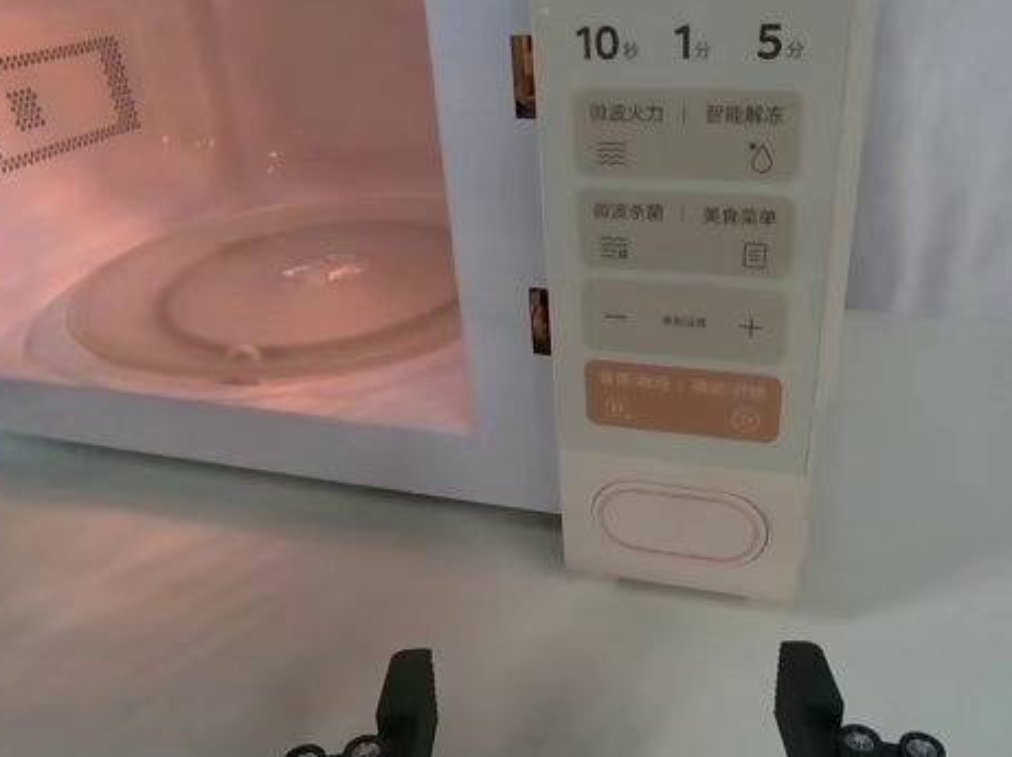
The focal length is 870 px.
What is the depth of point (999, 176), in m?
0.53
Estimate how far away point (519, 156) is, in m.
0.24
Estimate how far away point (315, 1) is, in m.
0.55
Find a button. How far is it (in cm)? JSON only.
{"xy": [646, 516], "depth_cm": 28.2}
